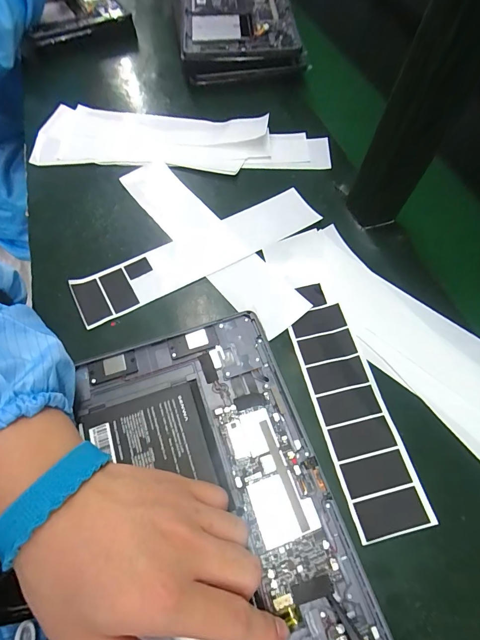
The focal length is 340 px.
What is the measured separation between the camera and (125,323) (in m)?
0.319

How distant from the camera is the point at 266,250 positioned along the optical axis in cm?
35.5

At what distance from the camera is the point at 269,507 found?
8.89 inches

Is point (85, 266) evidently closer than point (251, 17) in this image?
Yes

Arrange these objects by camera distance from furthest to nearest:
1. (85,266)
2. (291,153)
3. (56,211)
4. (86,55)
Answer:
(86,55) > (291,153) > (56,211) > (85,266)

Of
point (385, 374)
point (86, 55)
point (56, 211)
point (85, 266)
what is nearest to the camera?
point (385, 374)

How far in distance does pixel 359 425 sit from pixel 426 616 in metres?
0.124

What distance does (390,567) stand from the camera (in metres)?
0.233

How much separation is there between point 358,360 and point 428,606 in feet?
0.571

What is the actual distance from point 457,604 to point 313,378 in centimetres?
17.5

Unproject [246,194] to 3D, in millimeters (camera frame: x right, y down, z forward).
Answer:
(8, -146, 392)

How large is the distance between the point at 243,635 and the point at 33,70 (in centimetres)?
83.6

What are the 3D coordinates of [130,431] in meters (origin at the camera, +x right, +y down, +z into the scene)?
(-0.080, 0.081, 0.246)

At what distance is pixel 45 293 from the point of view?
340 mm

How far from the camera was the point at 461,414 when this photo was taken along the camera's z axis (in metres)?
0.278

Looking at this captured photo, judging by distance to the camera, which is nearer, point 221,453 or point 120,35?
point 221,453

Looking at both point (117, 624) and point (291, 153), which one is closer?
point (117, 624)

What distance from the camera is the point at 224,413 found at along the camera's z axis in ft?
0.833

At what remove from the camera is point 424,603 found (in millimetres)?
226

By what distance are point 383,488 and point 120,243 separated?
0.334 metres

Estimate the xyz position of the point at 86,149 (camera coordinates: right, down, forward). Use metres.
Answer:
(-0.198, -0.219, 0.435)

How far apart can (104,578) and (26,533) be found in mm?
42

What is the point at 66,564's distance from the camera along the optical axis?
0.155 meters
